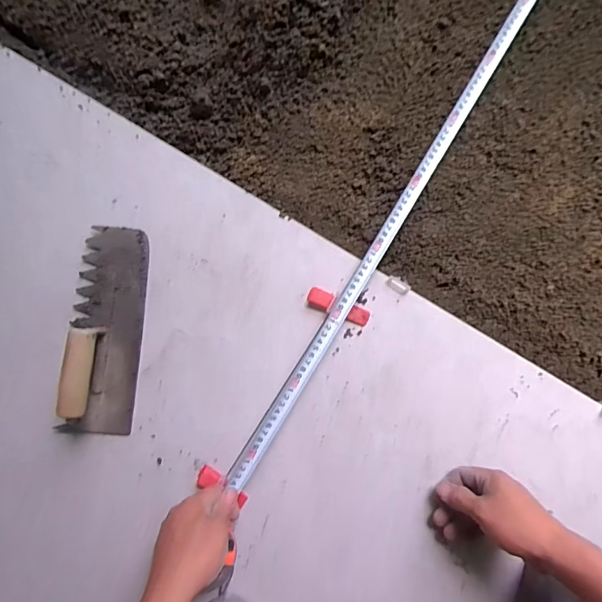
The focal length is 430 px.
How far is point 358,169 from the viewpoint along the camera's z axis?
0.587 meters

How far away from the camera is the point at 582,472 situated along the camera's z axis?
518 millimetres

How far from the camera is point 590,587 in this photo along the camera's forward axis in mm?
384

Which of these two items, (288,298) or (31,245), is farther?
(31,245)

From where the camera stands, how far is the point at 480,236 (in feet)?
1.843

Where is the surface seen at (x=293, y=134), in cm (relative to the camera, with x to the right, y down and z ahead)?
(-1.1, -23.6, 59.5)

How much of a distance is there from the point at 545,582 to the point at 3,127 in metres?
0.930

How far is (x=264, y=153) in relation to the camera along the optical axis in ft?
1.962

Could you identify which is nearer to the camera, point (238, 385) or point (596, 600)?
point (596, 600)

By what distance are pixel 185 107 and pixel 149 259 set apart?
0.231m

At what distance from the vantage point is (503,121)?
0.574m

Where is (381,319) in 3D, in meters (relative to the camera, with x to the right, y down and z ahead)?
(0.105, 0.024, 0.557)

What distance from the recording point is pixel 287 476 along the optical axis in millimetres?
542

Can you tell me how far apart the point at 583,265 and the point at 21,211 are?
2.662 feet

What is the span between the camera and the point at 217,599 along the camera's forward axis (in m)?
0.515

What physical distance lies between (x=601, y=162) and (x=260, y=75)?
469 millimetres

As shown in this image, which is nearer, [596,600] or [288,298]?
[596,600]

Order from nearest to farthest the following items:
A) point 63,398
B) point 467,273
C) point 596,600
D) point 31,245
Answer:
point 596,600 < point 63,398 < point 467,273 < point 31,245

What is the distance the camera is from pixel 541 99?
1.882ft

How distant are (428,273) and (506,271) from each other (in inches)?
3.86

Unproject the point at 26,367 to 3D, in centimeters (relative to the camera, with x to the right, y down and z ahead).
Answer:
(-41.7, 10.0, 64.2)

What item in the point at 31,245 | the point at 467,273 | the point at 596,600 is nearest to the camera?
the point at 596,600

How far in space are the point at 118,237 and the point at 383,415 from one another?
0.429 meters
